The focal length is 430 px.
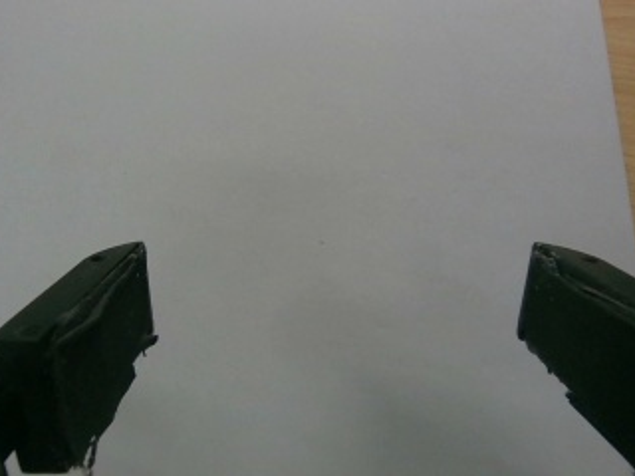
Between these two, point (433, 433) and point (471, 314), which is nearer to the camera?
point (433, 433)

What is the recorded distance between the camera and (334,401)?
0.138m

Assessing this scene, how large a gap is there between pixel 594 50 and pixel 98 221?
26.4 cm

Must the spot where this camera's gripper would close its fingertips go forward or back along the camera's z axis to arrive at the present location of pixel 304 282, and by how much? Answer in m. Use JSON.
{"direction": "forward", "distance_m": 0.046}

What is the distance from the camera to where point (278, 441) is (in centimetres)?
13.1

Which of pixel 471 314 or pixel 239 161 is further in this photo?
pixel 239 161

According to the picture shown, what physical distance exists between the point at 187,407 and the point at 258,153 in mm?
108

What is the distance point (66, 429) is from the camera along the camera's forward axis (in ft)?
0.201

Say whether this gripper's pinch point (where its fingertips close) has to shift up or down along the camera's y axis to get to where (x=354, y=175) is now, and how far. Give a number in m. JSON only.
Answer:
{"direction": "up", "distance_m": 0.035}

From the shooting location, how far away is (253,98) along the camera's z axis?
208mm

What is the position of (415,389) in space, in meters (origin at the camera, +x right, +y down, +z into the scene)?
(0.032, 0.049, 0.141)

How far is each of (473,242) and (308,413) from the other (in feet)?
0.296

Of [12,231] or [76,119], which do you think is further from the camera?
[76,119]

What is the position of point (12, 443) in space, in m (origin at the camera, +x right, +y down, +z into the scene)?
(-0.044, 0.030, 0.059)

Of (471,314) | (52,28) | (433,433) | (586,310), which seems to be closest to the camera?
(586,310)

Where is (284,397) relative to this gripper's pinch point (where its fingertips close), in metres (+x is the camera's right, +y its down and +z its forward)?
(-0.014, 0.043, 0.025)

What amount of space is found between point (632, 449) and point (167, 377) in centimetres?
12.1

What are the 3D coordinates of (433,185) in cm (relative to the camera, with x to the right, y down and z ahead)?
(4.9, -2.2, 18.5)

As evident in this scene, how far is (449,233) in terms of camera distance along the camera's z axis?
0.567 ft

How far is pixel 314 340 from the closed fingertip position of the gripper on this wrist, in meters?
0.044

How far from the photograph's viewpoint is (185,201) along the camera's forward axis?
175mm

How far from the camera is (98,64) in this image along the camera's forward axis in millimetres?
219

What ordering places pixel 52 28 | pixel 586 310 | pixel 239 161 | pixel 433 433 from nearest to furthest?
pixel 586 310 < pixel 433 433 < pixel 239 161 < pixel 52 28

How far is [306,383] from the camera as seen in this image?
0.140m

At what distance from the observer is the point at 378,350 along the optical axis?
147 millimetres

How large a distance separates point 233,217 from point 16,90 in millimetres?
139

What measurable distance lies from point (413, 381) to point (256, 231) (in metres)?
0.079
